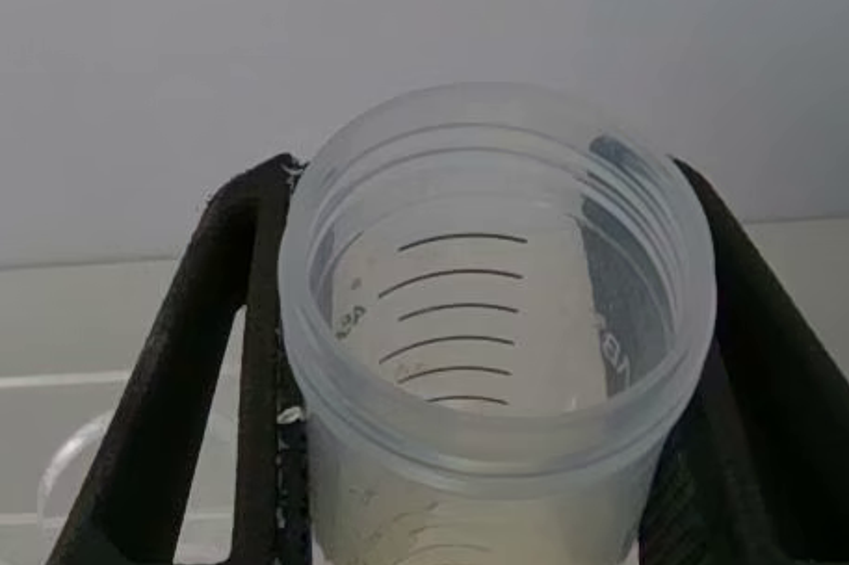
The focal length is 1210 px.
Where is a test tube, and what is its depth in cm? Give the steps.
Pixel: (493, 506)
Opposite edges: (309, 438), (664, 438)
Span in pixels = 664 - 309 = 355 px
Real span ≈ 2.8 cm
Distance from the camera = focal length * real span / span in pixels = 1210 * 2.8 / 355 = 9.5 cm
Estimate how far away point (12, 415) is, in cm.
26.3
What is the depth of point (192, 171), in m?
0.28
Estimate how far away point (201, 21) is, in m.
0.26
